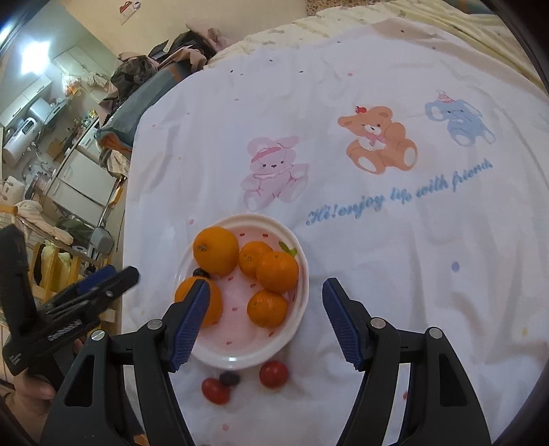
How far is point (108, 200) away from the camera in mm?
2029

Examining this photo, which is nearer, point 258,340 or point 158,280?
point 258,340

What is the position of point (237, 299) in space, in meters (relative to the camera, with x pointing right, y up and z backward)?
(-0.036, -0.090, -0.256)

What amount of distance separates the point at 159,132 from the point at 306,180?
40.2cm

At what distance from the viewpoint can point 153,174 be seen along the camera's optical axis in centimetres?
41.6

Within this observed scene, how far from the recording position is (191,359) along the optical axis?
0.764 ft

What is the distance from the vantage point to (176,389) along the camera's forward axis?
0.703 feet

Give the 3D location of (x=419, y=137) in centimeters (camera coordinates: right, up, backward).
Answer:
(21.3, 12.5, -21.6)

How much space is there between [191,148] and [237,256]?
30.9cm

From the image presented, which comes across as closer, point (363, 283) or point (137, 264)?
point (363, 283)

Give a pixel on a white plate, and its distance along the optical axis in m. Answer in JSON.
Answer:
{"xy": [236, 346], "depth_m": 0.220}

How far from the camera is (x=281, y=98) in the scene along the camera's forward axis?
38.5 centimetres

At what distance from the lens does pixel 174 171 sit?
0.425 m

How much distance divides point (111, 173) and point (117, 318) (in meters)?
1.031

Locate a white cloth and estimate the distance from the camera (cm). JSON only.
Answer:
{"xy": [377, 257], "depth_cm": 19.4}

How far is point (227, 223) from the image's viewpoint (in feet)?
0.956

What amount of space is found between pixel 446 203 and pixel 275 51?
694 mm

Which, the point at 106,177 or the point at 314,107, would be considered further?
the point at 106,177

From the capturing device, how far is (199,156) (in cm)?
41.0
